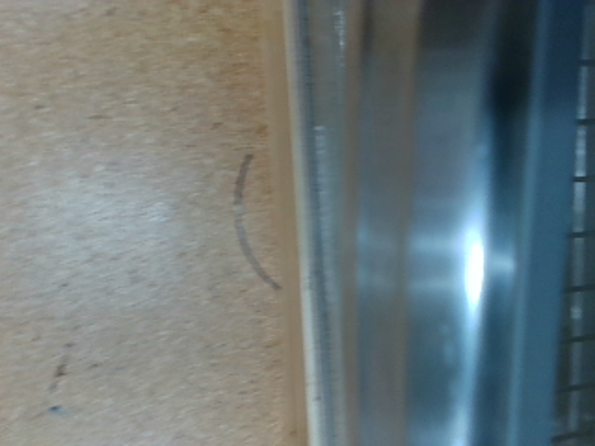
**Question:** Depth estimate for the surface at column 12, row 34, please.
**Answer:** 25.5 cm

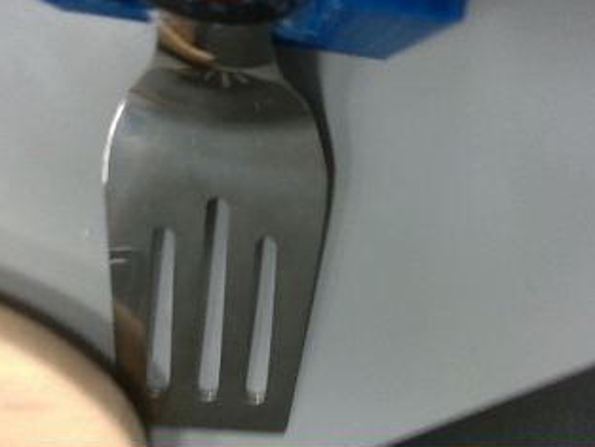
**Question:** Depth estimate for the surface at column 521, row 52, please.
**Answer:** 10.3 cm

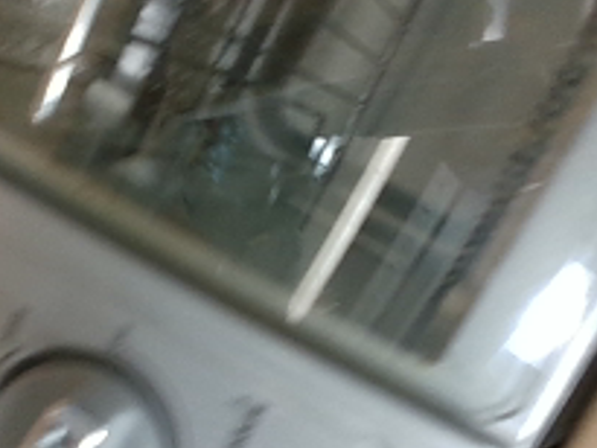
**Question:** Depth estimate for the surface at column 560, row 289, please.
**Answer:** 17.1 cm

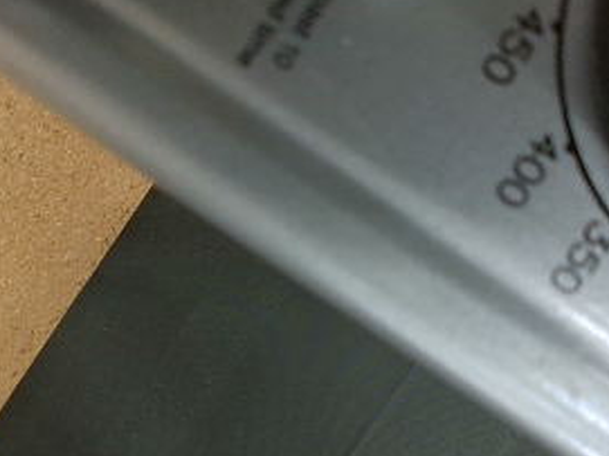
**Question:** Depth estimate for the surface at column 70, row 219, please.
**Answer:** 36.1 cm

